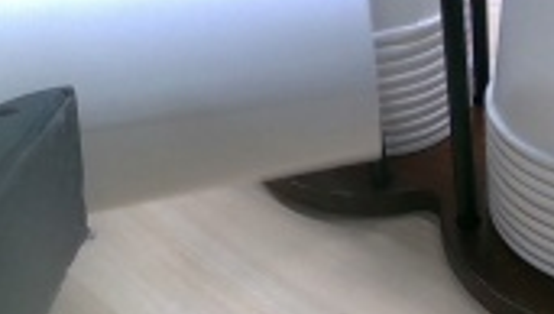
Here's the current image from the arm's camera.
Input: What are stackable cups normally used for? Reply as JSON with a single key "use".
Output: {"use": "holding drinks"}
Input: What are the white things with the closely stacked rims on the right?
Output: stacks of white cups
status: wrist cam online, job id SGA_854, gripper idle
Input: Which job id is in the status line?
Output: SGA_854
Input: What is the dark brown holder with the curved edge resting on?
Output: It is resting on a light wood-look surface.
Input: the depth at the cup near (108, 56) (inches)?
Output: I'd say 4.7 inches.
